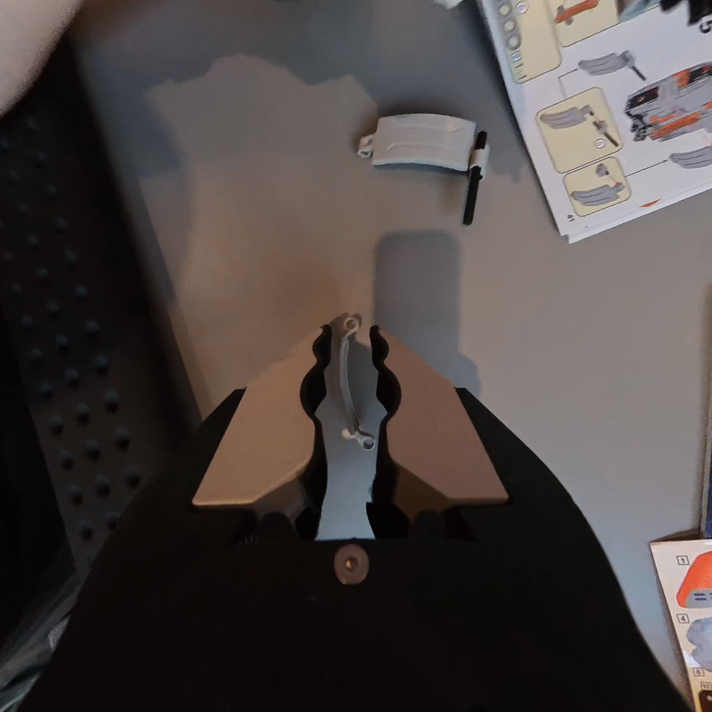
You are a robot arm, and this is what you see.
Prompt: How far from the camera would you say point <474, 102> is? Give it in centimetres. No need to be exact.
Response: 17

Prompt: Does point <66, 474> sit beyond the 30 centimetres mark from the camera? (yes/no)
Response: no

Prompt: What is the range offset of point <137, 249> behind point <258, 650>? Give it in centimetres. No need to be exact.
Response: 15

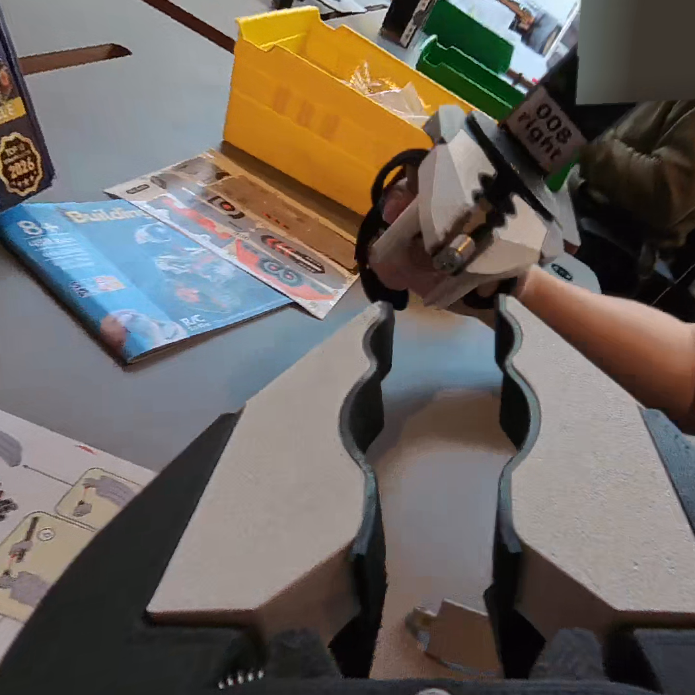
Prompt: How far from the camera would you say point <664, 588> is? Give it in centimetres. No need to be exact.
Response: 6

Prompt: Does point <647, 651> sit beyond the 12 centimetres mark from the camera? (yes/no)
Response: no

Prompt: What is the range offset of point <343, 46> behind point <308, 396>? Give it in centimetres. No need to be exact.
Response: 51

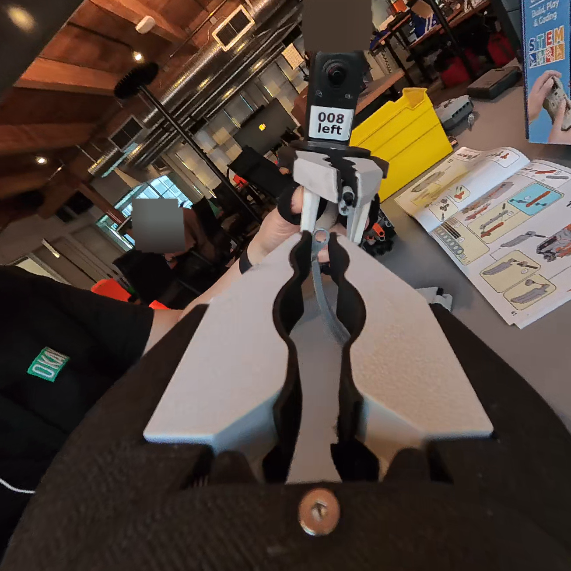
Prompt: How far from the camera would you say point <13, 140> is? Give it in centimetres. No need to be exact.
Response: 491

Prompt: Does point <263, 532> sit beyond the 8.4 centimetres mark from the camera? (yes/no)
Response: no

Prompt: What is the range offset of point <381, 97> behind point <334, 134>? Give it in centimetres. No need to be exact.
Response: 134

